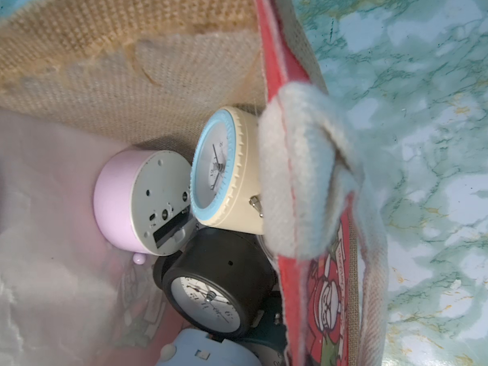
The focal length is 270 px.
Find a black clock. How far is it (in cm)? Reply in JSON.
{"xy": [215, 279], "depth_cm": 21.4}
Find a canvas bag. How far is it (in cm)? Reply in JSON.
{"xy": [123, 60], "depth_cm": 11.0}
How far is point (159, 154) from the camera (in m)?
0.218
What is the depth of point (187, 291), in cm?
22.7
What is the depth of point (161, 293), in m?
0.269
